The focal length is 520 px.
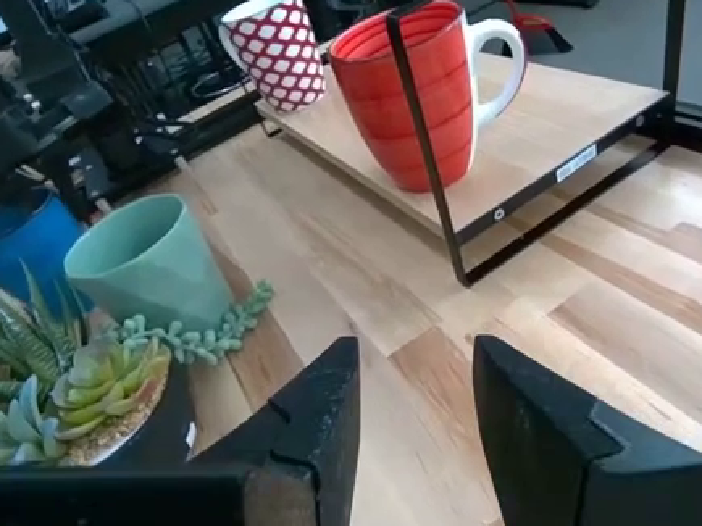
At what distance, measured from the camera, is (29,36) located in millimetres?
537

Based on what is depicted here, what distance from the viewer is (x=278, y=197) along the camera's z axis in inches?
21.03

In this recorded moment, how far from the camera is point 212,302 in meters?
0.377

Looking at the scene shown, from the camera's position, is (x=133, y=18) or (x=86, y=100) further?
(x=133, y=18)

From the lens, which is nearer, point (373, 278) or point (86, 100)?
point (373, 278)

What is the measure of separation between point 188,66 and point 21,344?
337.7 centimetres

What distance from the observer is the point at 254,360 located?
0.365 m

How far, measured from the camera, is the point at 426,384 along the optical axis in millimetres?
301

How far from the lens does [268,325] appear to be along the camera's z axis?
1.273 feet

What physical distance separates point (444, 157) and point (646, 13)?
300.4 centimetres

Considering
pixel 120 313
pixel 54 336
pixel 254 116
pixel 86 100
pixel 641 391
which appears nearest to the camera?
pixel 641 391

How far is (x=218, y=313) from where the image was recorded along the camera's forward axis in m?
0.385

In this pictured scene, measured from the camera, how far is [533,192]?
1.115 feet

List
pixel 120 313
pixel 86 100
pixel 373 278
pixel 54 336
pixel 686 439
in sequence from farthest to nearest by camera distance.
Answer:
pixel 86 100, pixel 373 278, pixel 120 313, pixel 54 336, pixel 686 439

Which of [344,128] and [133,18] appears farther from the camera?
[133,18]

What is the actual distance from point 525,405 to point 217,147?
672 mm

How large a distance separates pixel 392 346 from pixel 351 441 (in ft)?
0.818

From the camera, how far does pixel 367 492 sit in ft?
0.866

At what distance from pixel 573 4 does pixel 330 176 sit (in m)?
3.231

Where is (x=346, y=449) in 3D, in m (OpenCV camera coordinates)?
(-0.001, 0.028, 0.079)

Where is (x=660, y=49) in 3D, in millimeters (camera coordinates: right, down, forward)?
(1408, -974, 2320)

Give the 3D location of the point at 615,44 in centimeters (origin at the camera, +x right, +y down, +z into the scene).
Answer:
(129.2, -106.9, 250.4)

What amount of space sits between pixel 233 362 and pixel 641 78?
242.7 cm
